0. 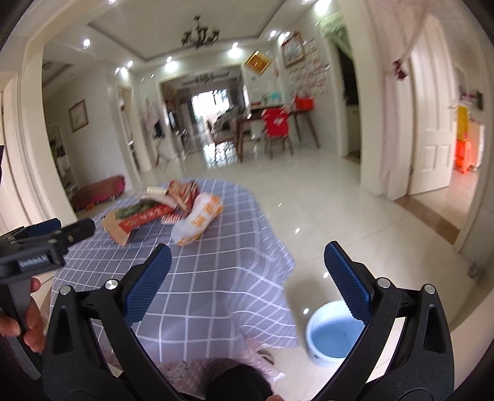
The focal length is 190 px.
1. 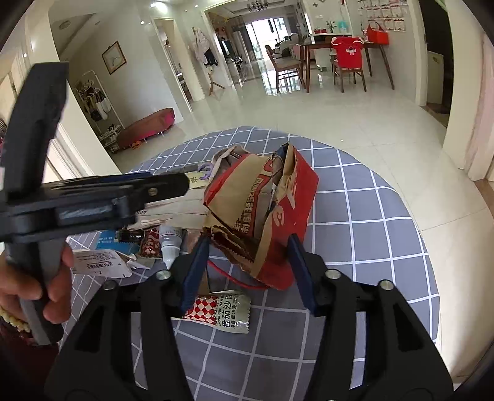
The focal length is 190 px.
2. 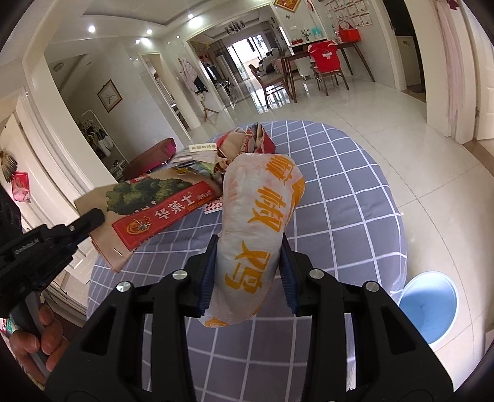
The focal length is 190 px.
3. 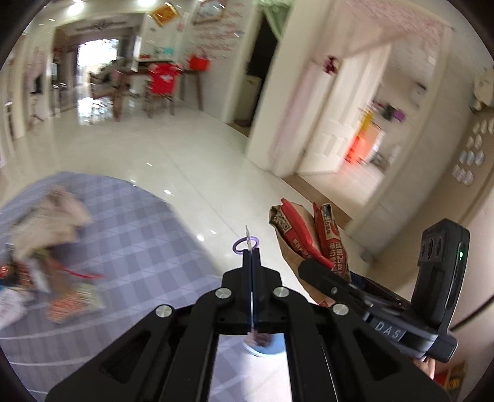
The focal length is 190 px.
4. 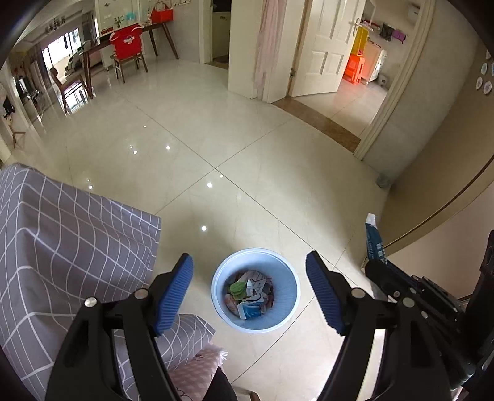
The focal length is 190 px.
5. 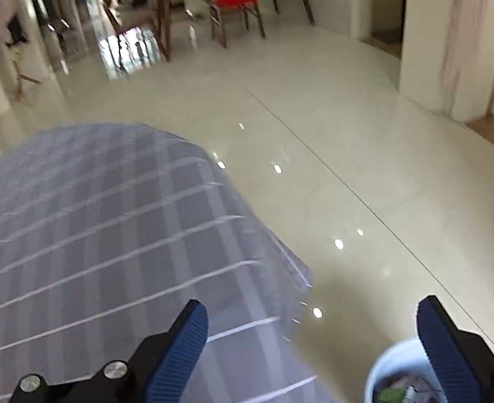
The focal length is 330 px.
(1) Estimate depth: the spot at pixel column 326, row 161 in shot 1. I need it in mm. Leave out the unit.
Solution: 206
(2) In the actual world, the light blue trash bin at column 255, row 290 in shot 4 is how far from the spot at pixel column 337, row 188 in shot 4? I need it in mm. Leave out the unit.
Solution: 718
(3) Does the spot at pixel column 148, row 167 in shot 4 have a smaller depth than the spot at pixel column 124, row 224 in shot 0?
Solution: no
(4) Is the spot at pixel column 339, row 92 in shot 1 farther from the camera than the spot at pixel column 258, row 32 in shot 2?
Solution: no
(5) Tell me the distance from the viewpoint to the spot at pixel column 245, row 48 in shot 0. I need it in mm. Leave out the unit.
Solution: 3658
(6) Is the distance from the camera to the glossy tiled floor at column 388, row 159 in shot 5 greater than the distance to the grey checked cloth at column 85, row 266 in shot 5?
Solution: yes
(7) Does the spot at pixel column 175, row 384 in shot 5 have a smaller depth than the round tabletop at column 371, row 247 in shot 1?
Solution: yes
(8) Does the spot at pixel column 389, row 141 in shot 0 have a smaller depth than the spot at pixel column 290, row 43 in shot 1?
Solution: yes
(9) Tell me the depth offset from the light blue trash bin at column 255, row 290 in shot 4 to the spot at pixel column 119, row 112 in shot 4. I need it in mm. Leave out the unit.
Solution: 661
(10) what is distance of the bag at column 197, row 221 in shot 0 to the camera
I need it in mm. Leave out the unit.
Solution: 298
